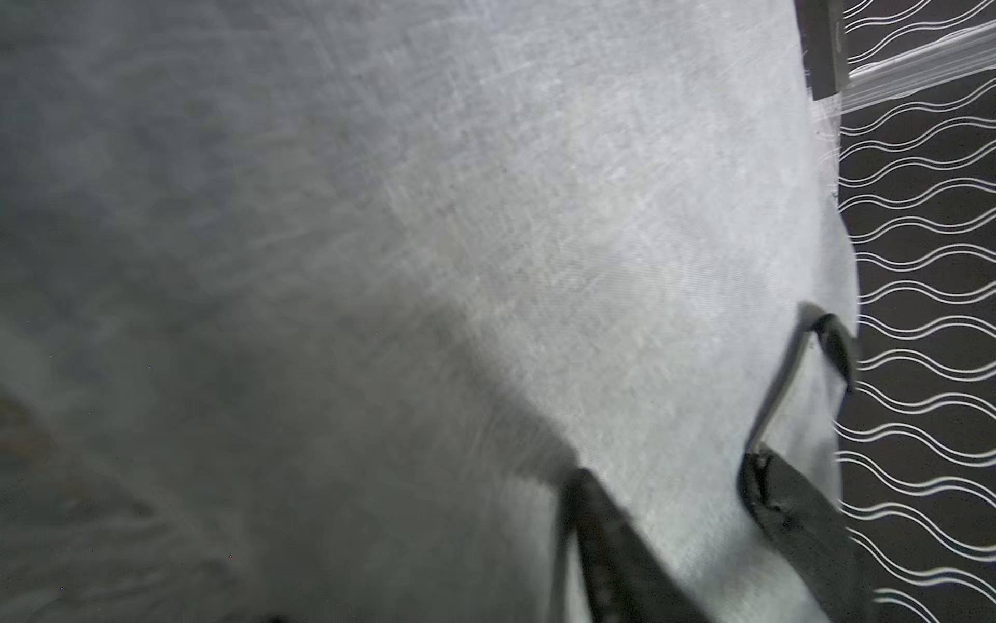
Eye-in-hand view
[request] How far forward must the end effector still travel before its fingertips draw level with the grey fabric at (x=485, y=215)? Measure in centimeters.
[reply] 1.7
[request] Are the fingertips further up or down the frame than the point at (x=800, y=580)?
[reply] up
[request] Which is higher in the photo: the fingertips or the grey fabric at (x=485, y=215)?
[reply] the grey fabric at (x=485, y=215)
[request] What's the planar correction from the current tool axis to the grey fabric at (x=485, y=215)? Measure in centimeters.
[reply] left: 0.2; up: 6.8
